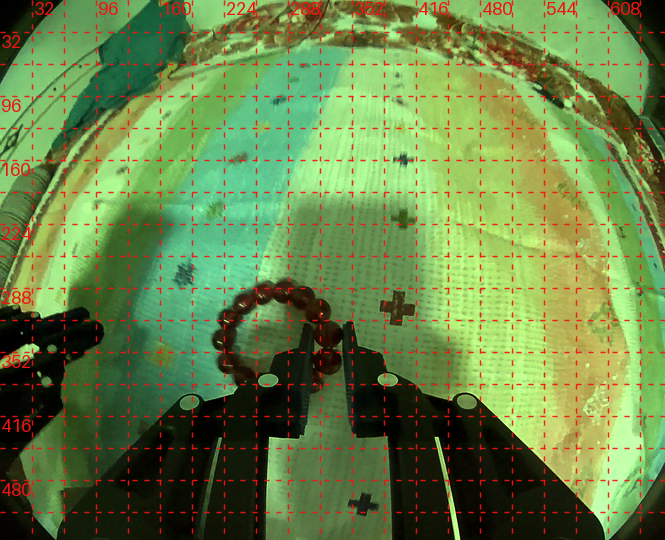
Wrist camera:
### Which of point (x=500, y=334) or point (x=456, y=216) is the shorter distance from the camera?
Point (x=500, y=334)

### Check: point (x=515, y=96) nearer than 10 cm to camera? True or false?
False

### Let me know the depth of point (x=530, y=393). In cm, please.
Approx. 10.9 cm

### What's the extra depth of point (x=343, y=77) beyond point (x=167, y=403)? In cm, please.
Approx. 14.9 cm

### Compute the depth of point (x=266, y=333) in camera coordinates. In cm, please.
Approx. 13.8 cm

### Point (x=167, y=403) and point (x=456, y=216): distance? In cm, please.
Approx. 23.0 cm

